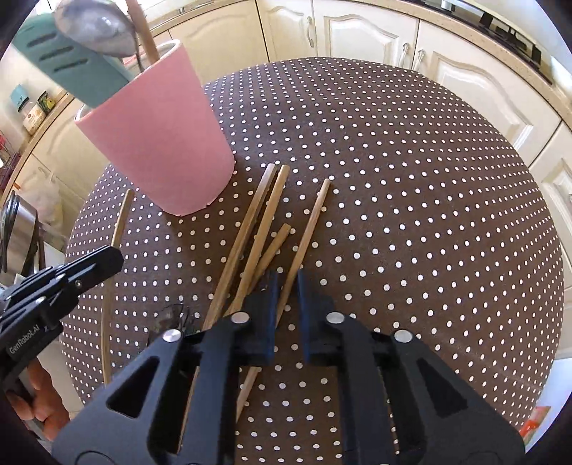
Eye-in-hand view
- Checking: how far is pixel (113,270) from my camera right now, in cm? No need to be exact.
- 11 centimeters
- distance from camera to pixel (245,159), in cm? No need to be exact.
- 17 centimeters
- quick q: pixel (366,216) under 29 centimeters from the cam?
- yep
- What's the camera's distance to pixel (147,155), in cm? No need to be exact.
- 10 centimeters
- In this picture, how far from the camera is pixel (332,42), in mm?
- 573 millimeters
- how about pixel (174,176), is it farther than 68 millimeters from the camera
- yep
